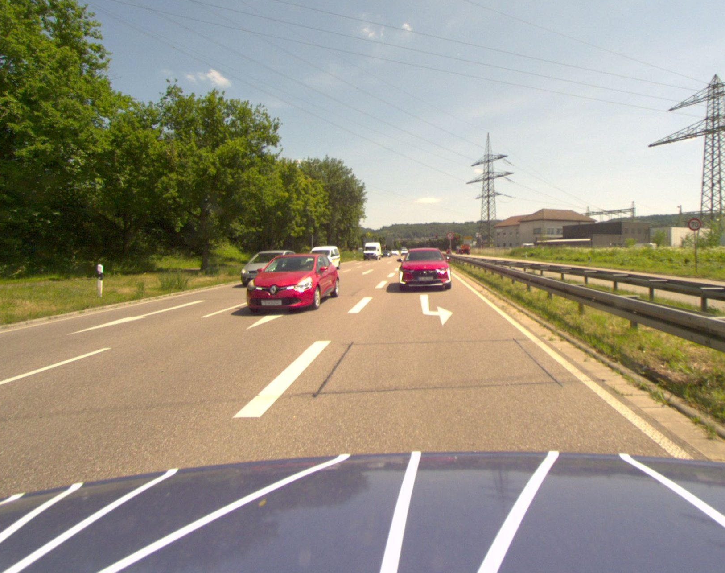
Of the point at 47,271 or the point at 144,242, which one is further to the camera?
the point at 144,242

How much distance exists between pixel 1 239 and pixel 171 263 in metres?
13.7

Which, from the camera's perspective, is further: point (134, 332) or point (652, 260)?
point (652, 260)

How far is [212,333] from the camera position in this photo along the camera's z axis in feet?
29.8

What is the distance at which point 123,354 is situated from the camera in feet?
25.3

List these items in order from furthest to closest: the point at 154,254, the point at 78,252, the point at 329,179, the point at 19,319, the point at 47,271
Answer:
1. the point at 329,179
2. the point at 154,254
3. the point at 78,252
4. the point at 47,271
5. the point at 19,319

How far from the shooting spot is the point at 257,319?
413 inches

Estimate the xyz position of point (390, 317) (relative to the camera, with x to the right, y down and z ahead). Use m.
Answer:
(0.74, 0.72, 9.72)

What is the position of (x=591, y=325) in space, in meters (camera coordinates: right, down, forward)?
(4.26, 0.72, 7.09)

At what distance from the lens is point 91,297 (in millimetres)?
14579

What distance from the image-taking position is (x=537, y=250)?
5831cm

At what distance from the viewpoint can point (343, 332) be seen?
8.39 m

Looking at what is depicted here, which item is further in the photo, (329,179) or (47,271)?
(329,179)

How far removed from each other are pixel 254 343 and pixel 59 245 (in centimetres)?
2586

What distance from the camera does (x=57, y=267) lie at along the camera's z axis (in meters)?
23.5

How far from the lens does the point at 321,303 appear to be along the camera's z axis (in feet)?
41.6

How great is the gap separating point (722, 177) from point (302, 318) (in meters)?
60.1

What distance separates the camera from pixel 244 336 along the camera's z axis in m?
8.52

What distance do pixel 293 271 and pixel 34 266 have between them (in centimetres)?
1795

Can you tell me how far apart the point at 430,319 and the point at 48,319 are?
32.0ft

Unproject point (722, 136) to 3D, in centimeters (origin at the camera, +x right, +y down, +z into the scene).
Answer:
(4592, -1887, 4435)

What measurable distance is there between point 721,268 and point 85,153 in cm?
3460

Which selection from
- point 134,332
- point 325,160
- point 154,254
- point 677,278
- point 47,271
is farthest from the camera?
point 325,160
